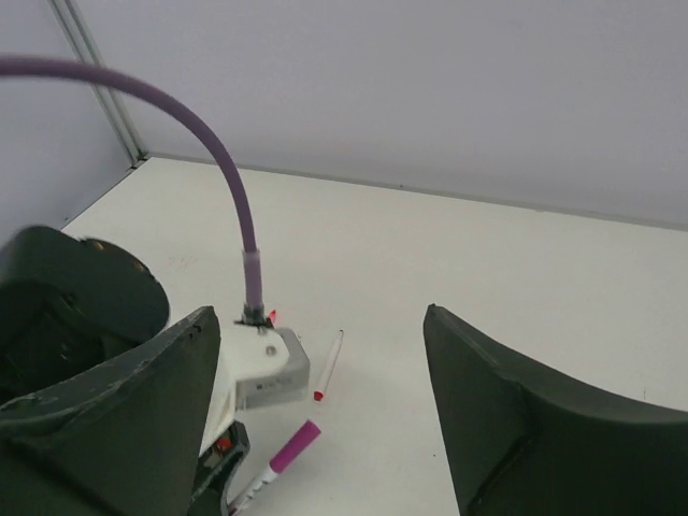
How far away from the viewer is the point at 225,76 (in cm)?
71.1

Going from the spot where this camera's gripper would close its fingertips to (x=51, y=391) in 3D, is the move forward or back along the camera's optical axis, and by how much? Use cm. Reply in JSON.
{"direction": "back", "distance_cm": 7.2}

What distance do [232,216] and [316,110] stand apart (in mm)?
202

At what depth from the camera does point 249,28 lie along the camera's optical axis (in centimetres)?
64.0

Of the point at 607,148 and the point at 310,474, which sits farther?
the point at 607,148

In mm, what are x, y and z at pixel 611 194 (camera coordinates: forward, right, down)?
(579, 328, -79)

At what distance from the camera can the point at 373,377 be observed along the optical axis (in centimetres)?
46.3

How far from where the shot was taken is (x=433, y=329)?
0.138 m

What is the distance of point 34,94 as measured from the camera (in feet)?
2.436

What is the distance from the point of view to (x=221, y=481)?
258 mm

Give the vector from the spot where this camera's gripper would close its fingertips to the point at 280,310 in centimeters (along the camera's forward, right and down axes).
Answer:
(39.6, -6.9, 4.2)

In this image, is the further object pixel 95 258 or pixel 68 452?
pixel 95 258

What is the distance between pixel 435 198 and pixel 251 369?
1.580 feet

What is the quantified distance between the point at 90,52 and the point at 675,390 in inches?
37.47

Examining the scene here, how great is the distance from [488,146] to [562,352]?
280 millimetres

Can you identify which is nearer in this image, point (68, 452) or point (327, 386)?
point (68, 452)

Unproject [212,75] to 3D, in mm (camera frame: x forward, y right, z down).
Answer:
(722, -208, -287)

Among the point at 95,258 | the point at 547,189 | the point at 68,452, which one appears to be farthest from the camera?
the point at 547,189

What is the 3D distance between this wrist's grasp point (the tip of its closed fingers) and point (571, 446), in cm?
9.5

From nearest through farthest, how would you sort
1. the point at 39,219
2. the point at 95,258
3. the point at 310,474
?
the point at 95,258
the point at 310,474
the point at 39,219

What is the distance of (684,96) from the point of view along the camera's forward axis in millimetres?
483

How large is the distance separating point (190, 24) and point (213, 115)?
0.145 m

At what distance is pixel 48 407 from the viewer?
6.8 cm

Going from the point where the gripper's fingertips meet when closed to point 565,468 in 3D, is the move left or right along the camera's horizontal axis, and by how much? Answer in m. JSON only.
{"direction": "right", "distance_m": 0.037}

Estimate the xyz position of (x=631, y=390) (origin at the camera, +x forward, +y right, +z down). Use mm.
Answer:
(420, 257, 119)

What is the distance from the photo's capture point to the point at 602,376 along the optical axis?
1.423 feet

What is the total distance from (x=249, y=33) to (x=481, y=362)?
663 mm
